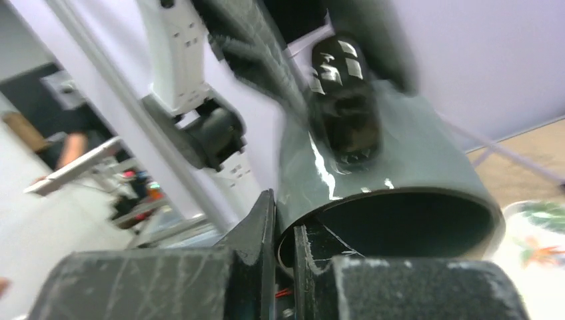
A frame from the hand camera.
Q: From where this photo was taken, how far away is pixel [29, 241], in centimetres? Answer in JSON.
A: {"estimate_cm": 167.9}
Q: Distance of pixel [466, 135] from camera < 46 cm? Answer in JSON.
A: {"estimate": false}
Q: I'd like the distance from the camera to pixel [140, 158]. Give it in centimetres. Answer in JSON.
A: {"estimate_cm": 82.5}
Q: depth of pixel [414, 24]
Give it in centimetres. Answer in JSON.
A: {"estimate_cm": 62.5}
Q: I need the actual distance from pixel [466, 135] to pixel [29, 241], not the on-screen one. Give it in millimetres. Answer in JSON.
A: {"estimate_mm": 2249}
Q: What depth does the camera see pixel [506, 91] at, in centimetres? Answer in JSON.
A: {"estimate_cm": 68.9}
